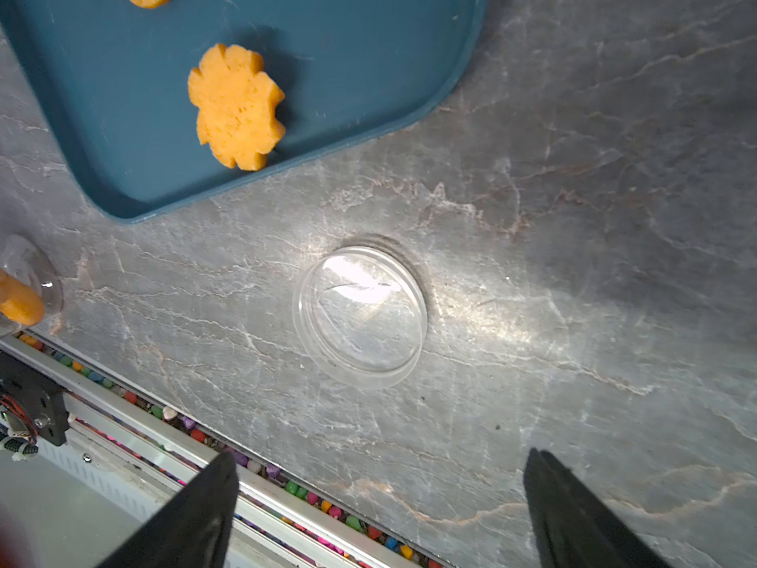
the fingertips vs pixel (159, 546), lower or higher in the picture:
higher
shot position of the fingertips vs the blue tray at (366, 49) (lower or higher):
lower
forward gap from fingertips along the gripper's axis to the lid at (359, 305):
8.1 cm
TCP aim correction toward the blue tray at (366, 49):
left 0.7 cm / up 10.2 cm
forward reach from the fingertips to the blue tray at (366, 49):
8.5 cm
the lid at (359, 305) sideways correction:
left 1.2 cm
